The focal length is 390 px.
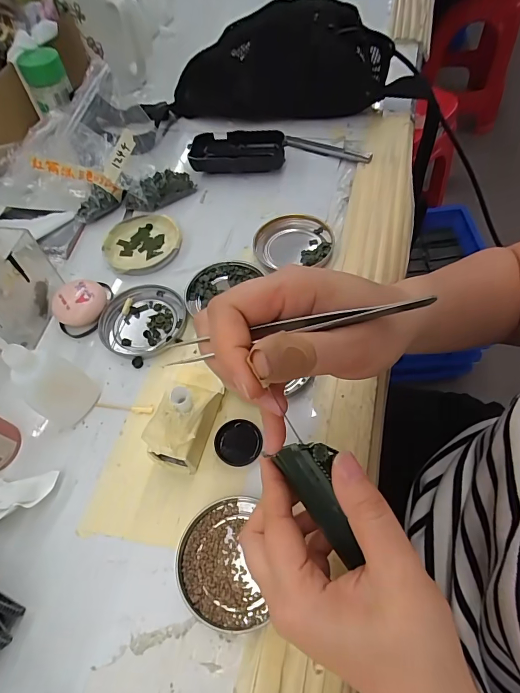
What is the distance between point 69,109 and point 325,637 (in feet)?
2.109

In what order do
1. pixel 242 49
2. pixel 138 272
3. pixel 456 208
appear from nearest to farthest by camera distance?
pixel 138 272 → pixel 242 49 → pixel 456 208

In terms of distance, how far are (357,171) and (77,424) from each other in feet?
1.299

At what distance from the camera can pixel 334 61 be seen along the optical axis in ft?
1.612

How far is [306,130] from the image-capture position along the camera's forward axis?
52.1 cm

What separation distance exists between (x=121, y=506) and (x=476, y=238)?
3.848 ft

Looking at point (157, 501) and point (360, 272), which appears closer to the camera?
point (157, 501)

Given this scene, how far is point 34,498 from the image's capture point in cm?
27.5

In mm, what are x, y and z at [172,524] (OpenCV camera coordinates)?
(-62, 127, 266)

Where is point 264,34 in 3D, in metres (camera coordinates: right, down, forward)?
(0.006, -0.349, 0.470)

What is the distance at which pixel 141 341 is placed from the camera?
354 mm

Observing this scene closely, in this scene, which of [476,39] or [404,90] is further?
[476,39]

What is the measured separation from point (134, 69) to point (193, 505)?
0.600 meters

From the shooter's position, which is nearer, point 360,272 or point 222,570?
point 222,570

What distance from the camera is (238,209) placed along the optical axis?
0.450m

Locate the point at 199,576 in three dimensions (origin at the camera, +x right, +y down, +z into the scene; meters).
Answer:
(-0.040, 0.152, 0.244)

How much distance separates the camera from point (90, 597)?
246mm

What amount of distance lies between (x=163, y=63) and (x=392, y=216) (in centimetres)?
53.3

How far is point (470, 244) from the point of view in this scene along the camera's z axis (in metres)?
1.092

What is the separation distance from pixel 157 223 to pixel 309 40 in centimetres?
27.3

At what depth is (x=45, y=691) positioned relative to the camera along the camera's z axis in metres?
0.220

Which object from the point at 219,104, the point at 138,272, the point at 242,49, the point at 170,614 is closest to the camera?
the point at 170,614

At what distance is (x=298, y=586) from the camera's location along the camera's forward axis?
0.549 feet
